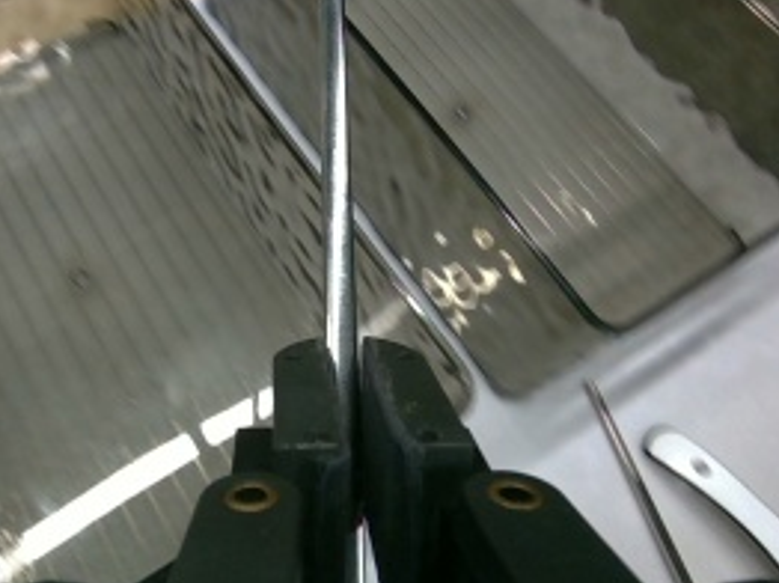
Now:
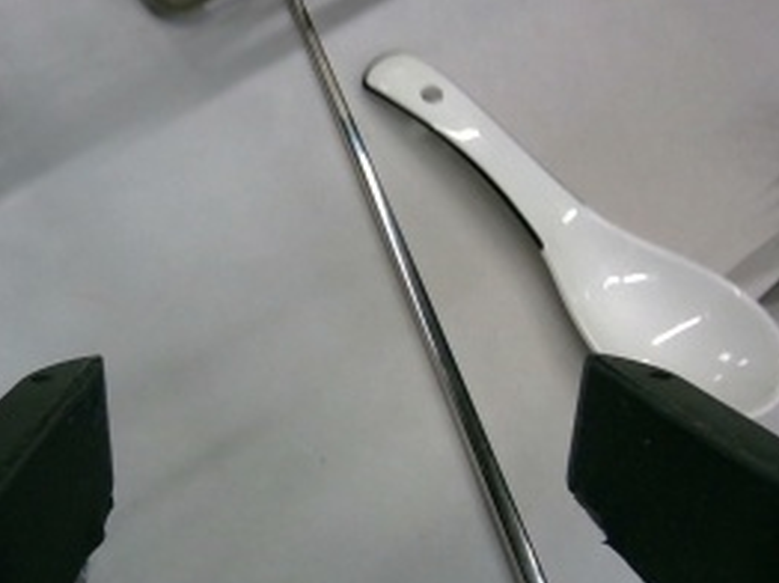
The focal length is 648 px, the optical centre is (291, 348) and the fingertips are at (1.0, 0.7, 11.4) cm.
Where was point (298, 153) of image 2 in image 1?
[606, 501]
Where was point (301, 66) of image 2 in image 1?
[599, 435]
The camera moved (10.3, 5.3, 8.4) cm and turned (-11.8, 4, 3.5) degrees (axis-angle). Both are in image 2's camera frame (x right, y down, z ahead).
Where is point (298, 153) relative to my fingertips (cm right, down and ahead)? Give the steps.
Match in image 1: (606, 501)
Lens distortion: small
Corrected for the turn = (606, 501) rotated by (11.8, -4, -3.5) degrees = (549, 345)
Shift in x = 549 − 298 = 251 px
Pixels from centre = 549 − 291 = 258 px
Depth = (focal length × move right − pixels from centre × move ahead) ÷ shift = (648 × 10.3 − 258 × 8.4) ÷ 251 = (6674.4 − 2167.2) ÷ 251 = 4507.2 ÷ 251 = 18.0 cm
Right of the camera = (x − centre x) × depth ÷ focal length = (298 − 291) × 18.0 ÷ 648 = 0.2 cm
Down from the camera = (y − centre y) × depth ÷ focal length = (153 − 348) × 18.0 ÷ 648 = -5.4 cm
Offset = (right, down, depth) − fingertips = (0.2, -5.4, 18.0) − (1.0, 0.7, 11.4) = (-0.8, -6.1, 6.6) cm
Is that point where the fingertips would close? no
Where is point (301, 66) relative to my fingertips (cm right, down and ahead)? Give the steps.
Match in image 1: (599, 435)
Lens distortion: small
Corrected for the turn = (599, 435) rotated by (11.8, -4, -3.5) degrees = (545, 283)
Shift in x = 545 − 301 = 244 px
Pixels from centre = 545 − 291 = 254 px
Depth = (focal length × move right − pixels from centre × move ahead) ÷ shift = (648 × 10.3 − 254 × 8.4) ÷ 244 = (6674.4 − 2133.6) ÷ 244 = 4540.8 ÷ 244 = 18.6 cm
Right of the camera = (x − centre x) × depth ÷ focal length = (301 − 291) × 18.6 ÷ 648 = 0.3 cm
Down from the camera = (y − centre y) × depth ÷ focal length = (66 − 348) × 18.6 ÷ 648 = -8.1 cm
Offset = (right, down, depth) − fingertips = (0.3, -8.1, 18.6) − (1.0, 0.7, 11.4) = (-0.7, -8.8, 7.2) cm
Is that point where the fingertips would close? no
